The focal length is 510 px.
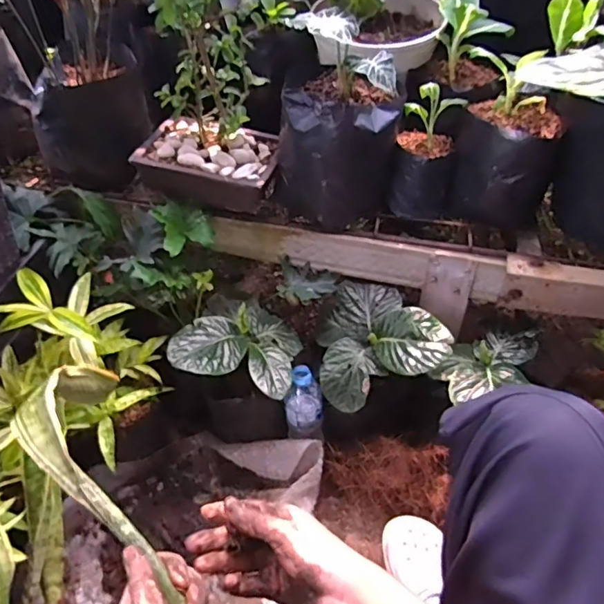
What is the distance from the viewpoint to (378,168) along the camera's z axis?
2.667ft

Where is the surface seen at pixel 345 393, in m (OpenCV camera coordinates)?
(0.071, 0.149, 0.834)

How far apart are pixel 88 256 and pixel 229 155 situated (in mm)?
299

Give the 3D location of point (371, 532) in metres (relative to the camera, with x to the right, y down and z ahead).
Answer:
(0.112, 0.375, 0.842)

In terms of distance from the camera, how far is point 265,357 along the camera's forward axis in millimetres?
838

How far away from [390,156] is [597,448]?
53.5cm

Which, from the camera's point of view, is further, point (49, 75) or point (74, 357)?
point (49, 75)

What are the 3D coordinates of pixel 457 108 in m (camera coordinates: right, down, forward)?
(0.247, -0.309, 0.812)

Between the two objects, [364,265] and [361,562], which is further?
[364,265]

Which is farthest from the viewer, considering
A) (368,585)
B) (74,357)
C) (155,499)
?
(155,499)

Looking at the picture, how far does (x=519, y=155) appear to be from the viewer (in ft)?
2.45

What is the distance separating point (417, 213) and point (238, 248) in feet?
1.02

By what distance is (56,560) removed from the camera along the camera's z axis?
2.402ft

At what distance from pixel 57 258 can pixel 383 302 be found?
0.55 metres

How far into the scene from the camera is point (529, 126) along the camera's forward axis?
765mm

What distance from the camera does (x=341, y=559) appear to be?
1.330 ft

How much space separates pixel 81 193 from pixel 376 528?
75.5 cm

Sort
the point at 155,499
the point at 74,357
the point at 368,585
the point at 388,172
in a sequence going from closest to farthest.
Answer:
the point at 368,585 → the point at 74,357 → the point at 388,172 → the point at 155,499

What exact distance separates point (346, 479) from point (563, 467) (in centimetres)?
51.5

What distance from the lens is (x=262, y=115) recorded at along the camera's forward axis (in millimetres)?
1000

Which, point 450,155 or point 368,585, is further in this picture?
point 450,155

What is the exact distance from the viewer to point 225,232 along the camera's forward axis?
2.870ft

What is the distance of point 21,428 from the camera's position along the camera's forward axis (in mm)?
435
